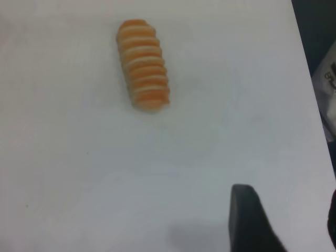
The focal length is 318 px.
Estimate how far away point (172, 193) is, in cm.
45.0
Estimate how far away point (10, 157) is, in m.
0.447
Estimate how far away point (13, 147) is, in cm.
45.2
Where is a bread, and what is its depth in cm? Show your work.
Location: (142, 64)
Endpoints: (122, 70), (164, 59)
Apparent size = sqrt((164 - 122)**2 + (70 - 59)**2) = 43 px
Physical size ~ 6.4 cm
Depth = focal length * physical size / apparent size = 318 * 6.4 / 43 = 47.3 cm
